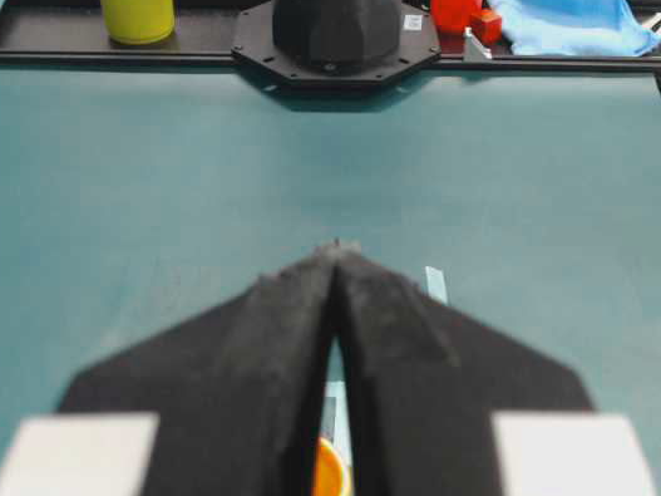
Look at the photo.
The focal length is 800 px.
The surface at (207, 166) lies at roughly 71 cm from the camera.
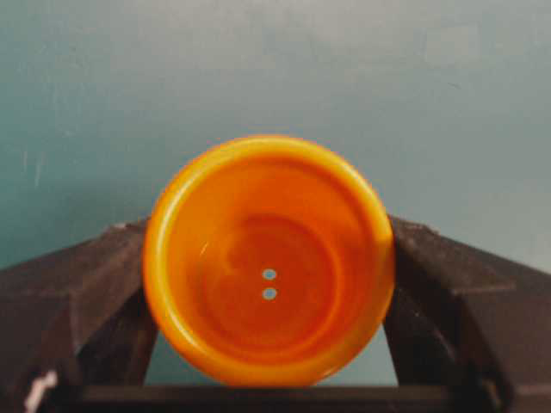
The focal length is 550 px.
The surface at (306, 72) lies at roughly 24 cm from the camera.
